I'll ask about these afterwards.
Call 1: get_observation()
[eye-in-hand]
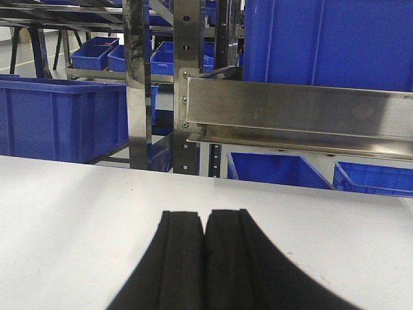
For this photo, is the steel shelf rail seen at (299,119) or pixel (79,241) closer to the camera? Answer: Pixel (79,241)
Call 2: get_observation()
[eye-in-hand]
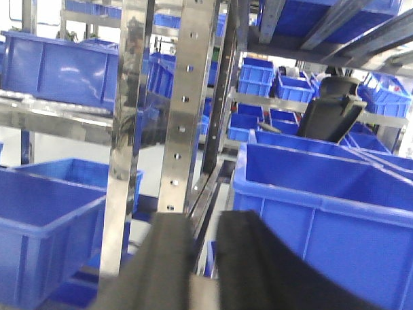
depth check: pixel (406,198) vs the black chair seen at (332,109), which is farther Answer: The black chair seen at (332,109)
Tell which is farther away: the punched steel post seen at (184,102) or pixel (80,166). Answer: Pixel (80,166)
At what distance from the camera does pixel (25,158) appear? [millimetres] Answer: ~1323mm
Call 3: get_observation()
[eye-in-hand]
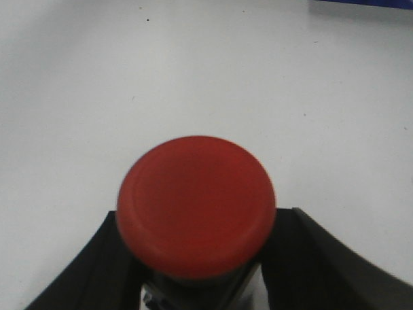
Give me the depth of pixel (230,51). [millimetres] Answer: ~235mm
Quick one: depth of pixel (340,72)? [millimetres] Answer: ~221mm
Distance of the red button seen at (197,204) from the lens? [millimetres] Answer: ~80mm
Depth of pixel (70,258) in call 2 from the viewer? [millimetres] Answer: ~748mm
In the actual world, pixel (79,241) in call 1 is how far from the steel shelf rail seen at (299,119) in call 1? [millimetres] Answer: ~345mm
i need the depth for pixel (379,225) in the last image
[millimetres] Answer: ~152mm
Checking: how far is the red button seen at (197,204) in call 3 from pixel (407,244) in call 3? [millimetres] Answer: ~112mm
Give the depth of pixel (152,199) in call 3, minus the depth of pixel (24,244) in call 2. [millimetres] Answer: -546mm
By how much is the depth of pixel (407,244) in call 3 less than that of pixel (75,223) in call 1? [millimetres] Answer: 310mm
